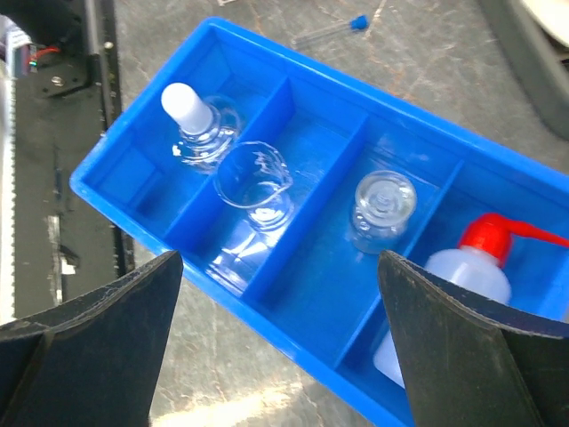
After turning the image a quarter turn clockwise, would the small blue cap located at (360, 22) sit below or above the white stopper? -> Below.
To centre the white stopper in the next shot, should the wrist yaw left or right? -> Left.
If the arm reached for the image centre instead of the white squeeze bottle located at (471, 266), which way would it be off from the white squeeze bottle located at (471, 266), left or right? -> Left.
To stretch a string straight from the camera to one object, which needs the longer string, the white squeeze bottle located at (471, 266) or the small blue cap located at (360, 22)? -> The small blue cap.
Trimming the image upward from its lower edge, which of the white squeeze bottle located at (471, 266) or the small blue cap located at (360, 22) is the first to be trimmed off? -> The white squeeze bottle.
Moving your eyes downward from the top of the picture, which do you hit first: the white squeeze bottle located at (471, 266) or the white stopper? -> The white stopper.
